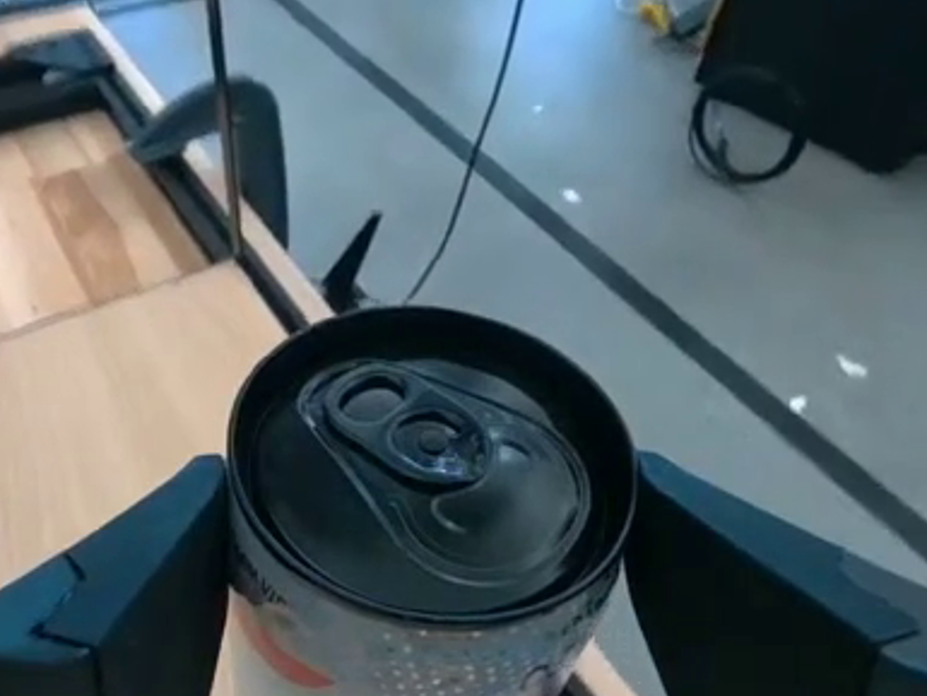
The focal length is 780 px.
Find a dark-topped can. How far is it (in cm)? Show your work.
Position in the image: (434, 456)
Edges: (237, 544), (622, 544)
Apparent size = 622 - 237 = 385 px
Actual size ≈ 4.6 cm
Depth = focal length · actual size / apparent size = 780 · 4.6 / 385 = 9.3 cm
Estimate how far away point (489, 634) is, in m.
0.084
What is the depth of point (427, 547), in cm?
9.2
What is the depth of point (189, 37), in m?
2.466
